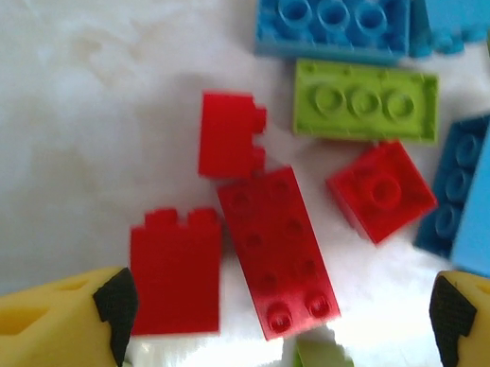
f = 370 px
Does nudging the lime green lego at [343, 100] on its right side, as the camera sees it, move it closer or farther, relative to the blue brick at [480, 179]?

farther

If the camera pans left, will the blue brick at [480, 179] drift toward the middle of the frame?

no

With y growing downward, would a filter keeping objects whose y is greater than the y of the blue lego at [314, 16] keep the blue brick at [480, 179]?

yes

